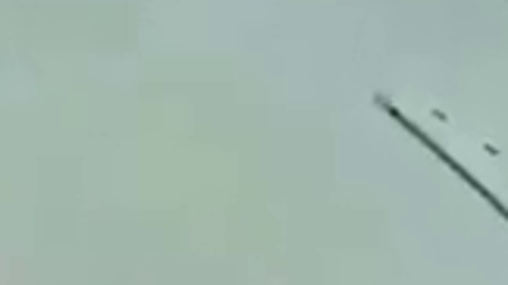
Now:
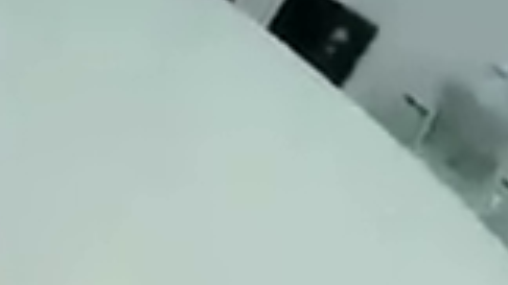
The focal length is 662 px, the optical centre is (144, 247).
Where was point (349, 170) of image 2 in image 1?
out of view
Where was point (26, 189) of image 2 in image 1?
out of view
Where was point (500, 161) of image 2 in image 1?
out of view
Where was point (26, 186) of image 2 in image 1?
out of view
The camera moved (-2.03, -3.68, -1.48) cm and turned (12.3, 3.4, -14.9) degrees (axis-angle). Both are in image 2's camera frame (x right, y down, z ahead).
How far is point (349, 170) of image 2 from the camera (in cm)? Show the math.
In image 1: out of view, so can't triangulate
Depth ≈ 68.9 cm
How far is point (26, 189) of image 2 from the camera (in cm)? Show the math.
In image 1: out of view, so can't triangulate
Depth ≈ 31.7 cm
